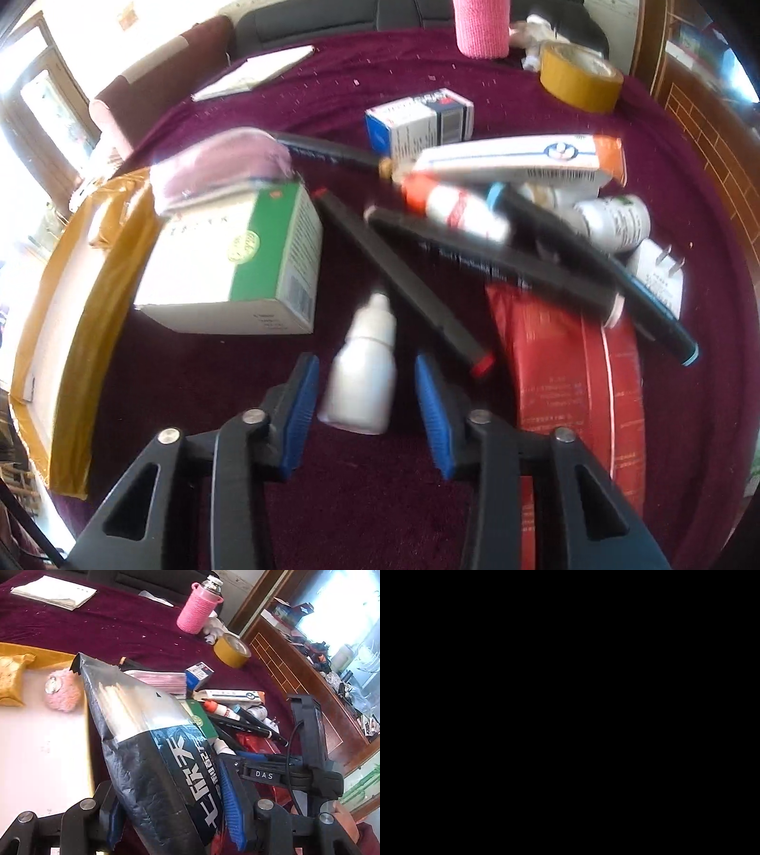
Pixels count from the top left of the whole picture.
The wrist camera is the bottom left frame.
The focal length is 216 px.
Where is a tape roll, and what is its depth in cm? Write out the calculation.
Pixel: (232, 650)
Endpoints: (217, 638), (244, 663)
Size in pixels = √((244 − 217)² + (663 − 638)²) = 37 px
Actual size ≈ 10.5 cm
Depth = focal length × actual size / size in pixels = 216 × 10.5 / 37 = 61.3 cm
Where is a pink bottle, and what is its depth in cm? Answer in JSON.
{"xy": [198, 606], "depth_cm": 55.4}
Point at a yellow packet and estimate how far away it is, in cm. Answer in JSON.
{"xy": [3, 680], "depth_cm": 18.9}
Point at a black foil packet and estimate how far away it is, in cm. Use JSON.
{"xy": [160, 752], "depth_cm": 8.1}
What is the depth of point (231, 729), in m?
0.37
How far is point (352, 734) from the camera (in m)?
0.78
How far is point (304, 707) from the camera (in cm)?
19.9
